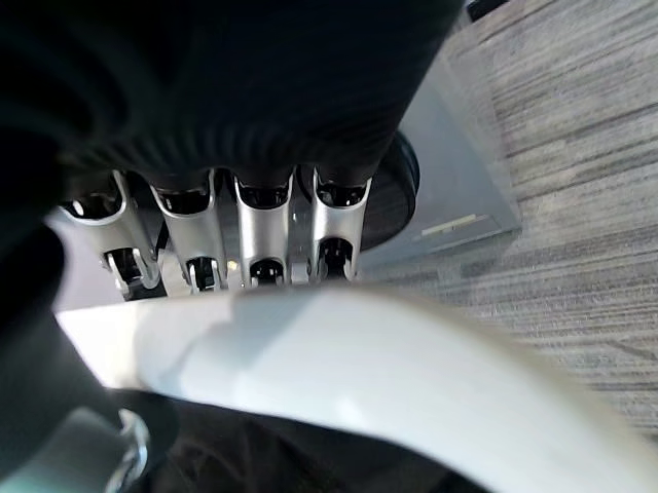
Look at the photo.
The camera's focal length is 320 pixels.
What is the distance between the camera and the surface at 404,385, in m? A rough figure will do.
Around 0.07 m
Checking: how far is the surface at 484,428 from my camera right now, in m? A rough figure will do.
Around 0.07 m
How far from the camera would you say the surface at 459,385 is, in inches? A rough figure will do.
Around 3 in
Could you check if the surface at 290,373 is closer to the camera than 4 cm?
No
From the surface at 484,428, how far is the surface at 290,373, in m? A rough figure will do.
Around 0.05 m
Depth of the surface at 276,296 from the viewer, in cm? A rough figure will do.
Around 7 cm
